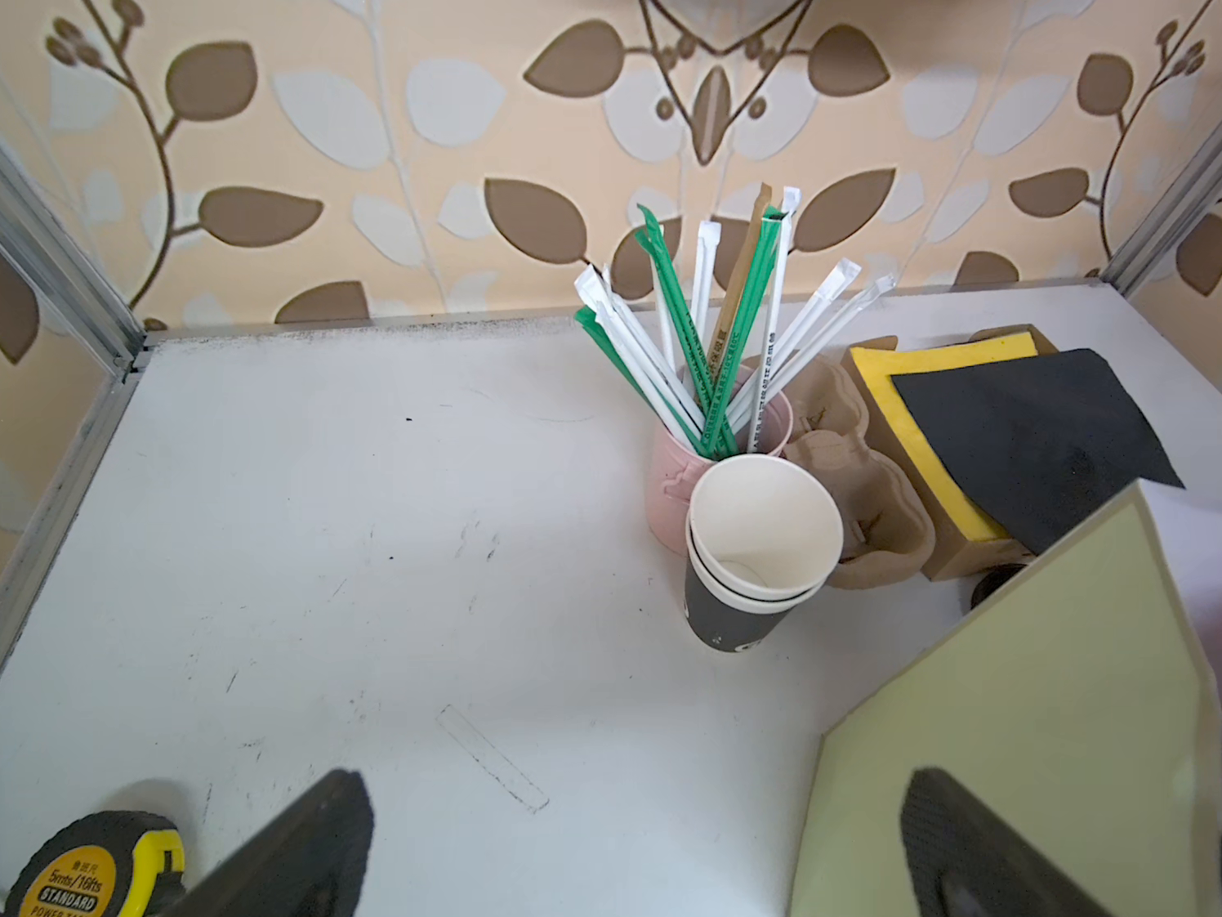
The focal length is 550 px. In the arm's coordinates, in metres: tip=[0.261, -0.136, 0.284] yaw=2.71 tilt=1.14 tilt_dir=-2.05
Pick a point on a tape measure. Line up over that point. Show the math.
Tape measure: pixel (83, 892)
Where the gripper would land: (590, 912)
Gap right in the picture ≈ -0.253 m
Gap up in the picture ≈ 0.009 m
Picture right, in the arm's axes = (cos(yaw), sin(yaw)) = (cos(2.71), sin(2.71)) = (-0.908, 0.418)
Picture up, in the arm's axes = (-sin(yaw), cos(yaw)) = (-0.418, -0.908)
Move = gap right · picture right + gap up · picture up = -0.253 · (-0.908, 0.418) + 0.009 · (-0.418, -0.908) = (0.226, -0.114) m
Goal = tip + move = (0.261, -0.136) + (0.226, -0.114) = (0.487, -0.250) m
Length of the move = √(0.226² + (-0.114)²) = 0.253 m
Lined up before moving (within 0.02 m)? 0.253 ≥ 0.02, so no
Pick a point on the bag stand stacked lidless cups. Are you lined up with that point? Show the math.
Bag stand stacked lidless cups: pixel (757, 544)
Where the gripper would land: (590, 912)
Gap right in the picture ≈ 0.087 m
Gap up in the picture ≈ 0.156 m
Picture right, in the arm's axes = (cos(yaw), sin(yaw)) = (cos(2.71), sin(2.71)) = (-0.908, 0.418)
Picture up, in the arm's axes = (-sin(yaw), cos(yaw)) = (-0.418, -0.908)
Move = gap right · picture right + gap up · picture up = 0.087 · (-0.908, 0.418) + 0.156 · (-0.418, -0.908) = (-0.144, -0.105) m
Goal = tip + move = (0.261, -0.136) + (-0.144, -0.105) = (0.117, -0.241) m
Length of the move = √((-0.144)² + (-0.105)²) = 0.178 m
Lined up (within 0.02 m)? 0.178 ≥ 0.02, so no
